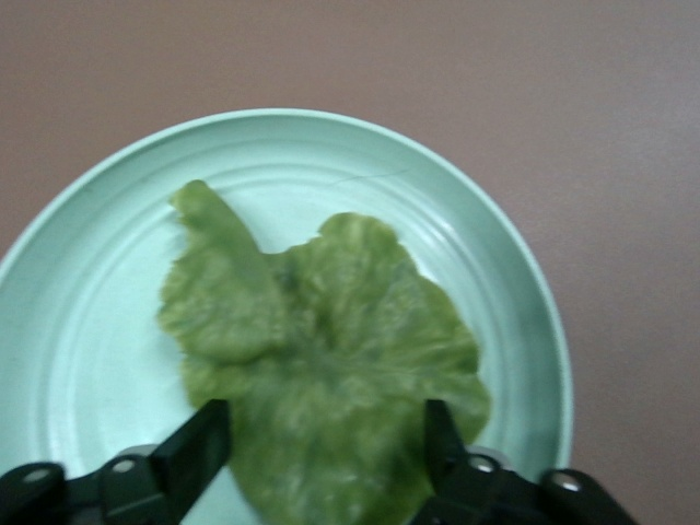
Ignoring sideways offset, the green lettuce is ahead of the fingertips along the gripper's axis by 0.5 cm.
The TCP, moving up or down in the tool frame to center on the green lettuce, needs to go 3.4 cm up.
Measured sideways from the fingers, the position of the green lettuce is 0.1 cm to the left.
